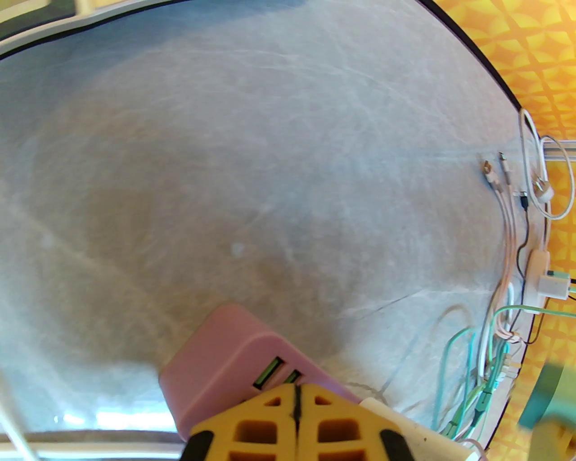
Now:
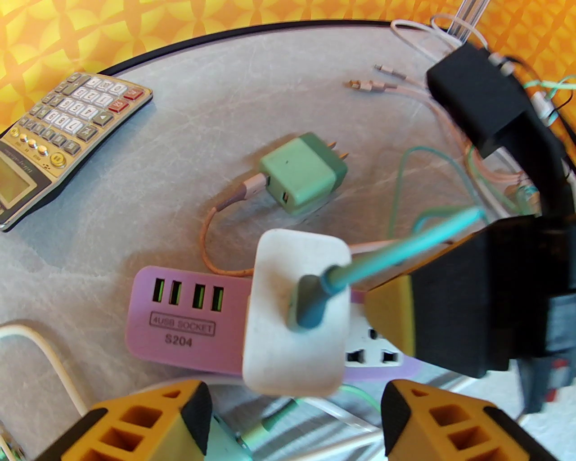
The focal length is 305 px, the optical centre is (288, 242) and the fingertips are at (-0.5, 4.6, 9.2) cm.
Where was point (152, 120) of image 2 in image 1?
[296, 20]
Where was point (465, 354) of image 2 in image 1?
out of view
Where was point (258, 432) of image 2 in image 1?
out of view
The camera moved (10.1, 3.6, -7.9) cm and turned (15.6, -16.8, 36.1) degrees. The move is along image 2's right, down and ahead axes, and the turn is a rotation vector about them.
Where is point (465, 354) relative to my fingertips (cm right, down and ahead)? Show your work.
In image 1: out of view, so can't triangulate
Estimated depth: about 9.6 cm
Right of the camera: about 6.9 cm
Down from the camera: about 4.4 cm
Offset = (right, down, depth) - fingertips = (6.9, 4.4, 9.6) - (-0.5, 4.6, 9.2) = (7.4, -0.2, 0.4) cm
Between the fingers? no
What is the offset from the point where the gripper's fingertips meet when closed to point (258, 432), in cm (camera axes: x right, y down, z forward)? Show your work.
In image 1: out of view, so can't triangulate
Estimated depth: about 13.6 cm
Right of the camera: about -1.6 cm
Down from the camera: about 10.1 cm
Offset = (right, down, depth) - fingertips = (-1.6, 10.1, 13.6) - (-0.5, 4.6, 9.2) = (-1.1, 5.5, 4.4) cm
Between the fingers? no
